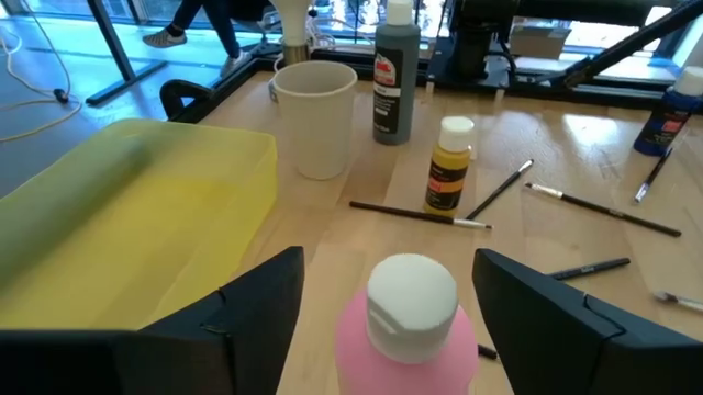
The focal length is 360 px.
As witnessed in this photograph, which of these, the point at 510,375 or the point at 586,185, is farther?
the point at 586,185

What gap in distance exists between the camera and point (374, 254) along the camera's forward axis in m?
0.324

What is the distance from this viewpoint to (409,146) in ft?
1.488

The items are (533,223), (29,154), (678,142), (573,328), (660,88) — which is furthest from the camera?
(29,154)

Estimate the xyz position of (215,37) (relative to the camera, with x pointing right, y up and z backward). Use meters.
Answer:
(-1.282, 1.507, -3.258)

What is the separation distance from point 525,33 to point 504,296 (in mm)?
3072

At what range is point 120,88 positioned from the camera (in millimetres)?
2578

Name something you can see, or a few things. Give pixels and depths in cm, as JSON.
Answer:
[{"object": "white cap", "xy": [410, 296], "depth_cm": 10.3}]

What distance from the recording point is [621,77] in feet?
1.840

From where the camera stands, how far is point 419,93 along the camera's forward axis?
56.8 cm

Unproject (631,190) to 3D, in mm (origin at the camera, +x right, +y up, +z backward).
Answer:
(304, 12, -387)

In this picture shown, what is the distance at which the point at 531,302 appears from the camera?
7.7 cm

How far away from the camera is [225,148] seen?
0.371 meters

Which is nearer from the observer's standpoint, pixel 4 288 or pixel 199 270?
pixel 199 270

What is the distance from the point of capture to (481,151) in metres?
0.444

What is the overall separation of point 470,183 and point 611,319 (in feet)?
1.138

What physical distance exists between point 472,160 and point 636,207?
17.3 centimetres

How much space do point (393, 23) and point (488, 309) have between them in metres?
0.348
